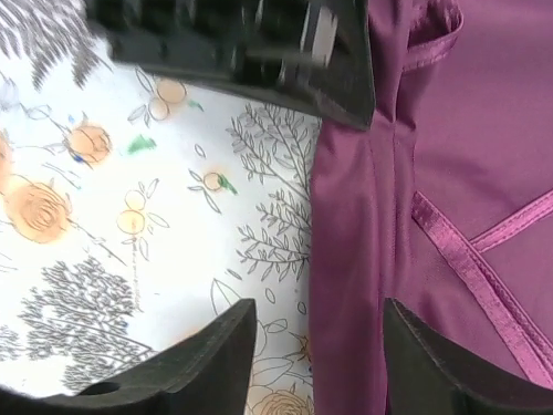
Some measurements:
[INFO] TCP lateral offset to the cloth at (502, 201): 8 cm right
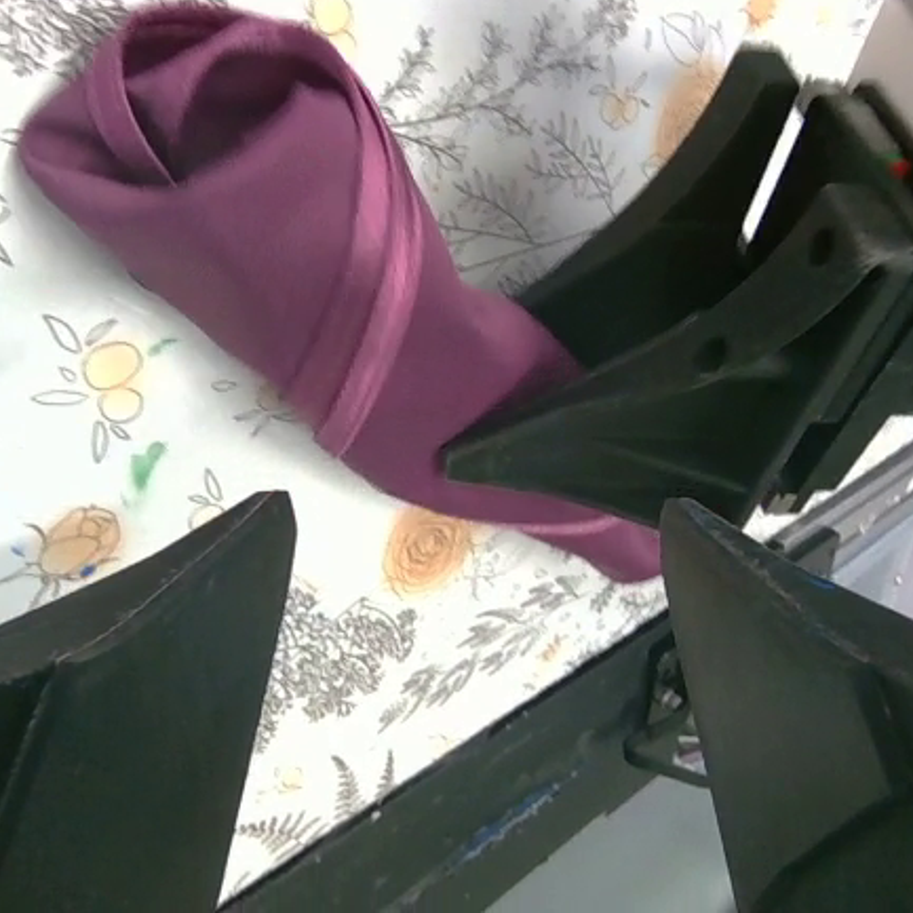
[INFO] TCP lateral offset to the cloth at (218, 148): 5 cm left
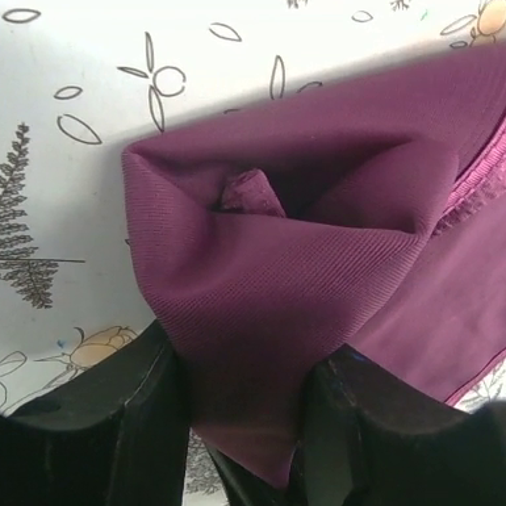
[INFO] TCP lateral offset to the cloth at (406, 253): 4 cm right
